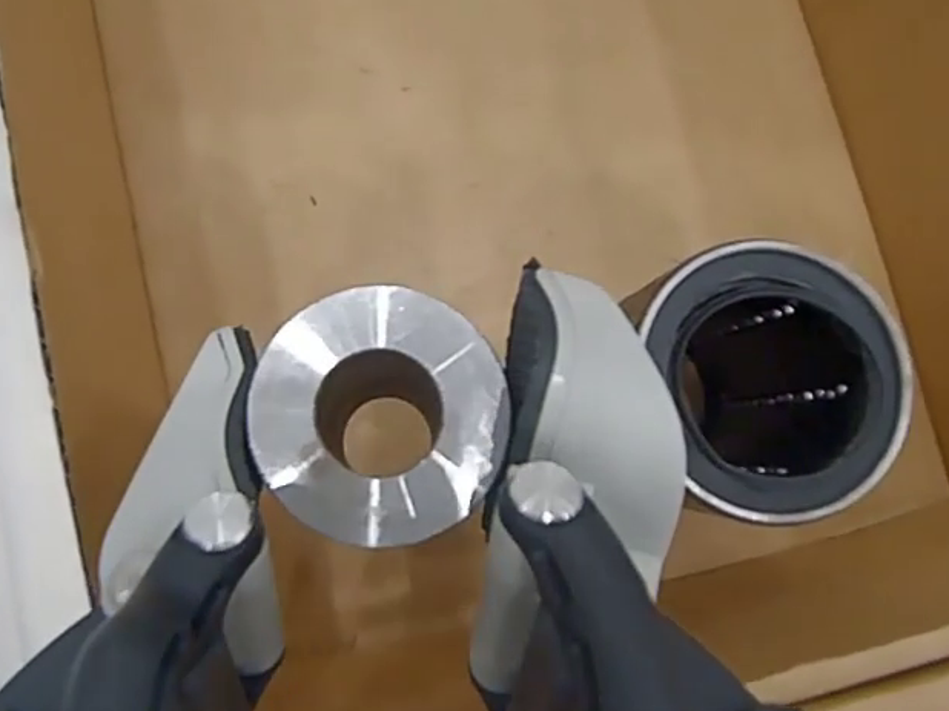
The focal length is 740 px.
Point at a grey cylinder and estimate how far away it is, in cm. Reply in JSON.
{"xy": [783, 364], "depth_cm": 15.5}
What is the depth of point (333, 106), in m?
0.209
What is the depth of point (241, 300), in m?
0.202
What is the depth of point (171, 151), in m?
0.207
